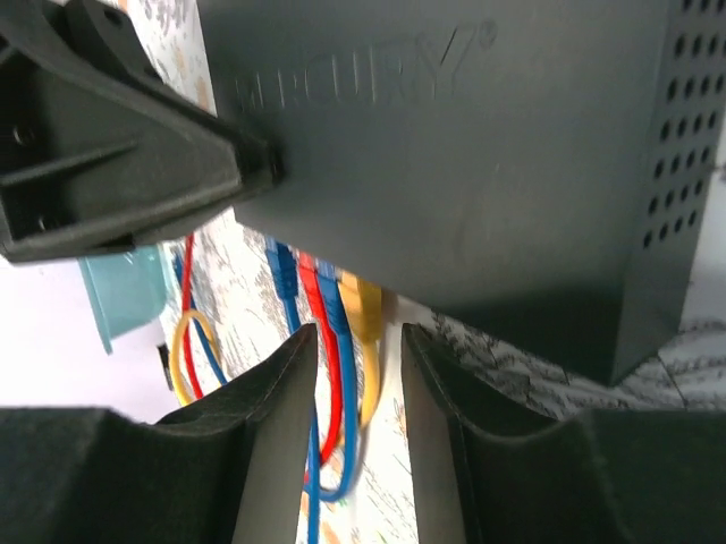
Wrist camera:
distance camera the spot at 318,478 22.4 centimetres
camera to the spot at 294,113 longer than camera to the spot at 596,112? Yes or no? yes
What's the depth to the spot at 390,436? 18.5 centimetres
From this vantage point, how far off is the spot at 319,156? 11.9 centimetres
